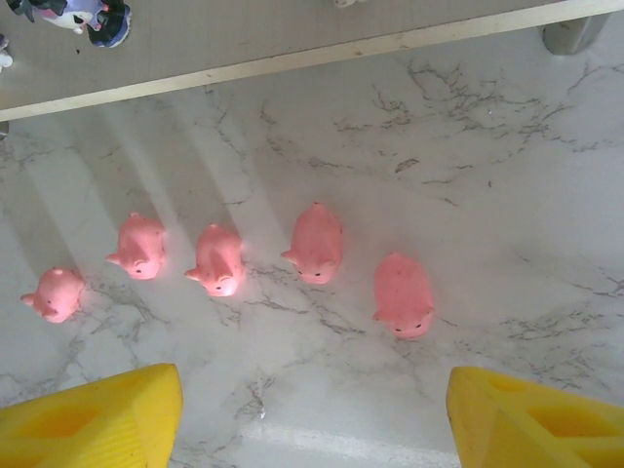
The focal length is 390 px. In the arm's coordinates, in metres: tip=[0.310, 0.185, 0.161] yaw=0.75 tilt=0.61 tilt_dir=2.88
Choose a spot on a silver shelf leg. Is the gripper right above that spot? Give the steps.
Silver shelf leg: pixel (575, 34)
Going straight down, the gripper lands at: (392, 320)
Gap right in the image ≈ 0.094 m
Gap up in the image ≈ 0.148 m
Image right, in the arm's axes = (cos(yaw), sin(yaw)) = (cos(0.75), sin(0.75)) = (0.732, 0.682)
Image up, in the arm's axes = (-sin(yaw), cos(yaw)) = (-0.682, 0.732)
Move = gap right × image right + gap up × image up = 0.094 × (0.732, 0.682) + 0.148 × (-0.682, 0.732) = (-0.032, 0.172) m
Goal = tip + move = (0.310, 0.185) + (-0.032, 0.172) = (0.278, 0.357) m
Distance to move = √((-0.032)² + 0.172²) = 0.175 m
Lined up (within 0.02 m)? 0.175 ≥ 0.02, so no
